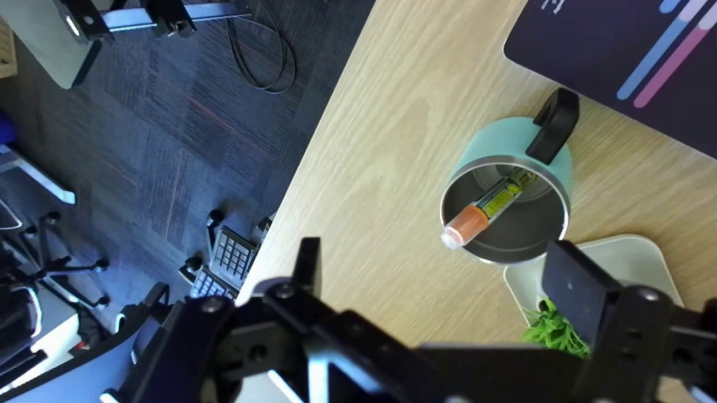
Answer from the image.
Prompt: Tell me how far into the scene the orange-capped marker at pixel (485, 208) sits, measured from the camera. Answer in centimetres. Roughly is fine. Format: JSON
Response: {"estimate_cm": 31}

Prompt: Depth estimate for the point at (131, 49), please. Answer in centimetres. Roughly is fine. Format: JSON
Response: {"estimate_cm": 149}

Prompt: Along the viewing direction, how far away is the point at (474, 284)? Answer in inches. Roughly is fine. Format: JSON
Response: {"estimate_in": 19}

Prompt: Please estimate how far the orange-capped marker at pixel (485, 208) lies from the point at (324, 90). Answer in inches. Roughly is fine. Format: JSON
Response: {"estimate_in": 41}

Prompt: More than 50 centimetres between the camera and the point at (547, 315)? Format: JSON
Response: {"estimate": false}

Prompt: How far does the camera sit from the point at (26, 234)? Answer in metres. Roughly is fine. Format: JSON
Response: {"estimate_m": 2.46}

